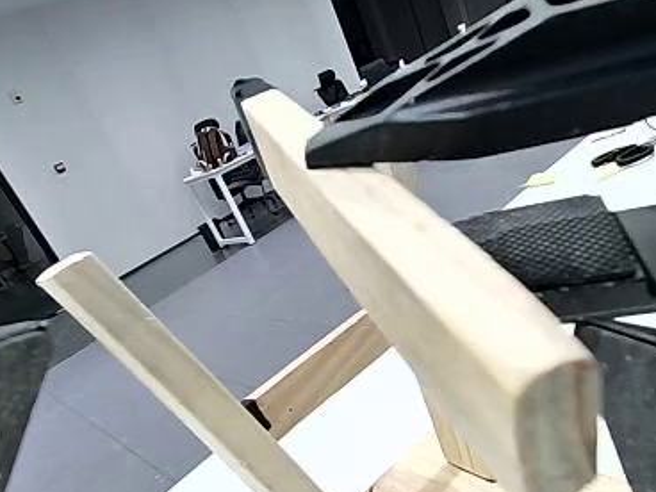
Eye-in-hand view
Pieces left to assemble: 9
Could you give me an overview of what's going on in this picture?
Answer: Black gripper parts are close to a pale wooden bar in the foreground, with more wooden pieces around it above a white surface. Behind them is a room with a grey floor, a light wall, a white desk and dark office chairs. The view is tilted.
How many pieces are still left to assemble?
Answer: There are 9 pieces left to assemble.
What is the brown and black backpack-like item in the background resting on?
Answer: A white desk
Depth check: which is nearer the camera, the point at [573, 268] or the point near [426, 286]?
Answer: the point near [426, 286]
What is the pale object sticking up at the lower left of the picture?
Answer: It is a light-coloured wooden stick or bar.
